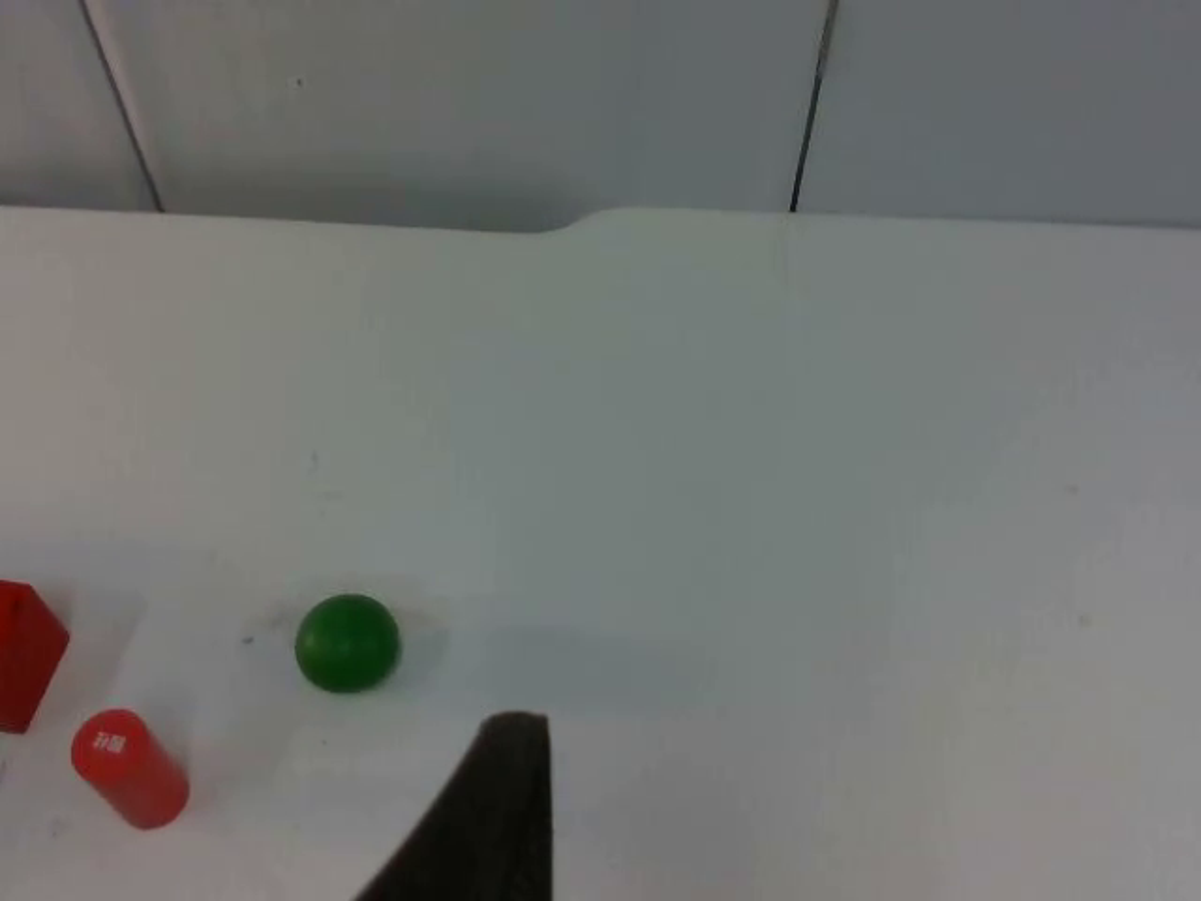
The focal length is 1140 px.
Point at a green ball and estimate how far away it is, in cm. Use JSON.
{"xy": [348, 639], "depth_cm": 48.7}
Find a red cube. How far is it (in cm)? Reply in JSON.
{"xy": [34, 637], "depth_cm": 49.3}
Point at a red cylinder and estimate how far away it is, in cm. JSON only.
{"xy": [119, 755], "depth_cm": 43.2}
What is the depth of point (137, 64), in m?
0.636
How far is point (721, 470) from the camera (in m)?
0.585
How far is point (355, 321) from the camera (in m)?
0.641
